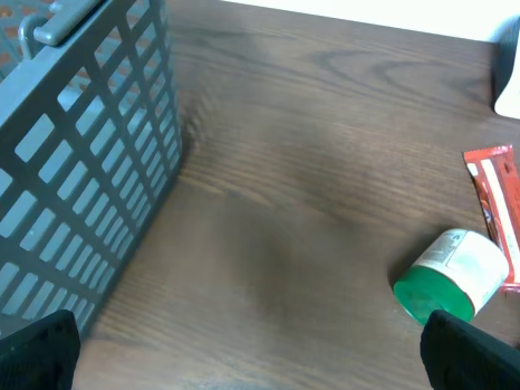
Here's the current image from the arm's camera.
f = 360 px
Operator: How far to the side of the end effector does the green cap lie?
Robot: right 15.7cm
